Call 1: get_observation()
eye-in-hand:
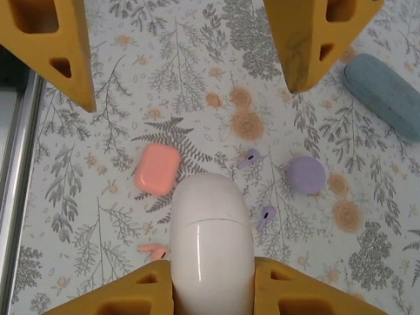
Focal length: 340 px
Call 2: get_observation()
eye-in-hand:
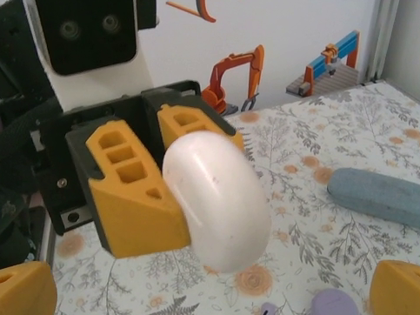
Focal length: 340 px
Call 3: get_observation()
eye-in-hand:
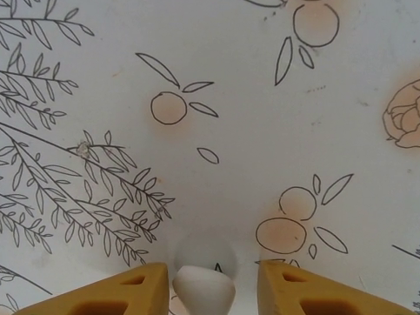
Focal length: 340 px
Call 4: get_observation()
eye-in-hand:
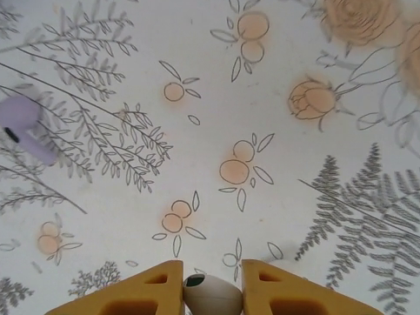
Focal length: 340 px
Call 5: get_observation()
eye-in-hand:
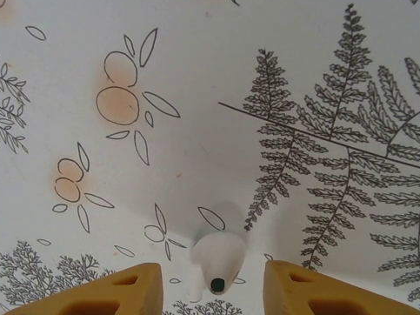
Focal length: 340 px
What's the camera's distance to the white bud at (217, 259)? 0.093 meters
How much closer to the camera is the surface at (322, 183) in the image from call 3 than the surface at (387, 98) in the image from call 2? 0.631 meters
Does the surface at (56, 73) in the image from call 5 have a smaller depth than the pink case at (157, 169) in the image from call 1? yes
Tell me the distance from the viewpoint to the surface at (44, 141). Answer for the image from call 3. 0.086 meters
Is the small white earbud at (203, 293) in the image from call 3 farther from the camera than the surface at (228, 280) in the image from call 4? no
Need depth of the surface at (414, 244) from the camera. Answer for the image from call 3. 0.086 meters
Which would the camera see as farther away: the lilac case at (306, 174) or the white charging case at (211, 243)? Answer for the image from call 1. the lilac case
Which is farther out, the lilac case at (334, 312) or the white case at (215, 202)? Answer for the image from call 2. the lilac case
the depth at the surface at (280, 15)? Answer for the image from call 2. 0.700 meters
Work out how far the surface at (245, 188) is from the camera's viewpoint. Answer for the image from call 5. 0.092 meters
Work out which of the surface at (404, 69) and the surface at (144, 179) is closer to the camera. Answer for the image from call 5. the surface at (404, 69)
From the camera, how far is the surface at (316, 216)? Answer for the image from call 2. 0.495 meters
